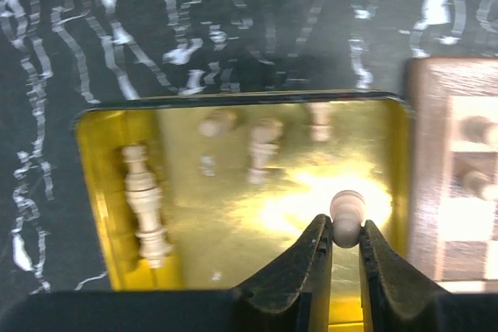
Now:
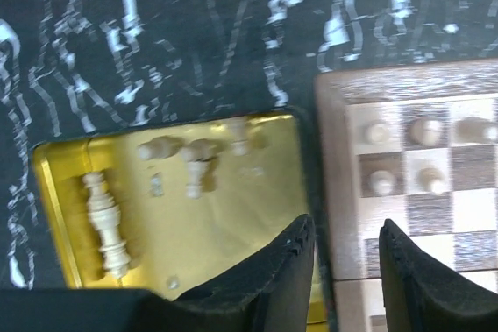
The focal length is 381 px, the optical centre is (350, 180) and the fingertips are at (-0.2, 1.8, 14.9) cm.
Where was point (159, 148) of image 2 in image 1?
[222, 125]
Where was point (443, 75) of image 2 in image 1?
out of view
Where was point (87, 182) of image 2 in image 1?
[126, 157]
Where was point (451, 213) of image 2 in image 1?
out of view
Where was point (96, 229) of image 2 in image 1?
[134, 211]
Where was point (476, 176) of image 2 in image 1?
out of view
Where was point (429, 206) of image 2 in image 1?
out of view
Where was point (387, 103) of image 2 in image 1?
[491, 99]
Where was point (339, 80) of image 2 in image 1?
[444, 66]
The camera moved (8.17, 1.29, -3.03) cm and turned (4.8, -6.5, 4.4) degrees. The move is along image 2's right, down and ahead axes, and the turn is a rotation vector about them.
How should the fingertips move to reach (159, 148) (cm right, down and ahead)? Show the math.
Match in image 1: (222, 125)
Lens distortion: small
Corrected for the turn = (222, 125) rotated by (-4.8, 6.5, -4.4) degrees = (267, 166)
Parallax in x = 267 - 159 = 108 px
Pixels from centre = 267 - 350 = -83 px
Depth = (focal length * move right - pixels from centre * move ahead) / parallax = (381 * 8.17 - (-83) * (-3.03)) / 108 = (3112.77 - 251.49) / 108 = 2861.28 / 108 = 26.5 cm
Right of the camera = (x - centre x) * depth / focal length = (159 - 350) * 26.5 / 381 = -13.3 cm
Down from the camera = (y - centre y) * depth / focal length = (148 - 180) * 26.5 / 381 = -2.2 cm
Offset = (right, down, depth) - fingertips = (-13.3, -2.2, 26.5) - (-0.2, 1.8, 14.9) = (-13.1, -4.0, 11.6) cm
Would closing now pinch that exact spot? no
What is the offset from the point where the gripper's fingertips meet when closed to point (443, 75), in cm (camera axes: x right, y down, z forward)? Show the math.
Match in image 1: out of view, so can't triangulate
Depth by eye: about 24.3 cm
Right of the camera = (x - centre x) * depth / focal length = (443 - 350) * 24.3 / 381 = 5.9 cm
Down from the camera = (y - centre y) * depth / focal length = (75 - 180) * 24.3 / 381 = -6.7 cm
Offset = (right, down, depth) - fingertips = (5.9, -6.7, 24.3) - (-0.2, 1.8, 14.9) = (6.1, -8.5, 9.4) cm
Would closing now pinch that exact spot? no
